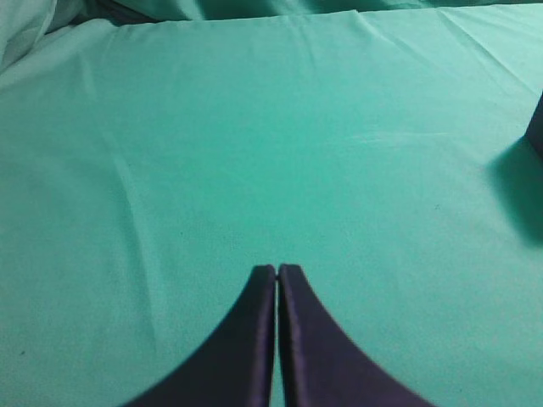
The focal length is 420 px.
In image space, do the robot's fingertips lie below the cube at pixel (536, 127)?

Yes.

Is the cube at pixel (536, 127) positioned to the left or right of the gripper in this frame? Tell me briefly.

Looks like right.

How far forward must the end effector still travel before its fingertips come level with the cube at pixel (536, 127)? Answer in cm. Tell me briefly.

Roughly 25.6 cm ahead of the tips.

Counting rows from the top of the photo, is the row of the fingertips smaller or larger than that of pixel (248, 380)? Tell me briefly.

The row number is smaller for the fingertips.

